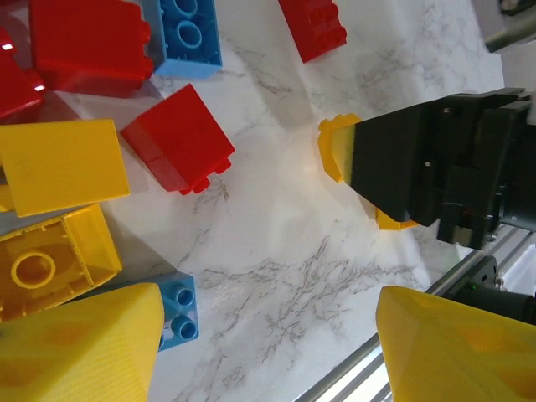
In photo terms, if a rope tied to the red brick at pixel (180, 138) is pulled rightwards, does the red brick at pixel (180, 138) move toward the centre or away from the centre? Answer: toward the centre
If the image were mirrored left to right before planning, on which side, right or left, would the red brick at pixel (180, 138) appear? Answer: right
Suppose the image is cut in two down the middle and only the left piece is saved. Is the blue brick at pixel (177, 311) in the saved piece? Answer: yes
